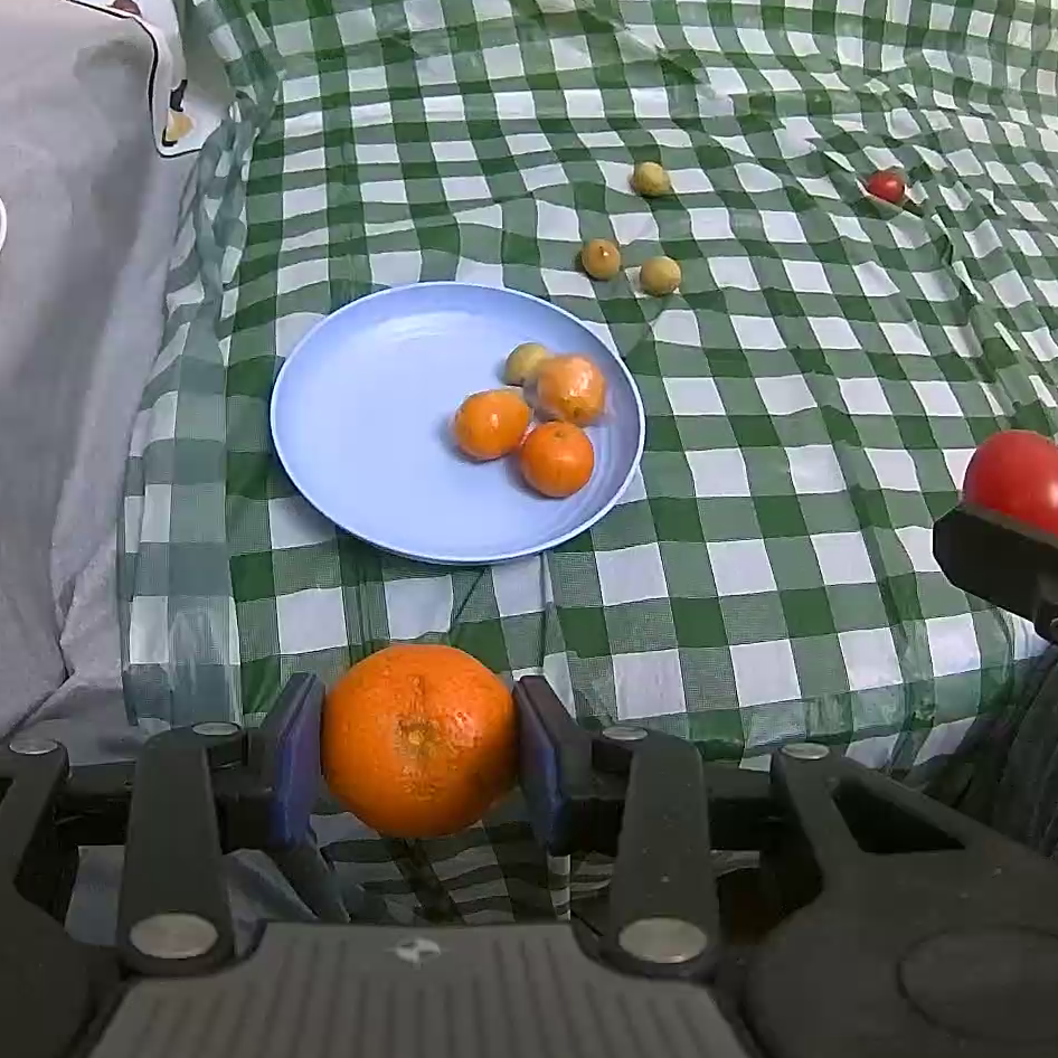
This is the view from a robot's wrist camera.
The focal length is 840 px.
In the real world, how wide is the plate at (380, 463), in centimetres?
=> 19.8 centimetres
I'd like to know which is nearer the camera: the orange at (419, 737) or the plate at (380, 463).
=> the orange
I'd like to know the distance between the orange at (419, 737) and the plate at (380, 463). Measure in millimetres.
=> 314 millimetres
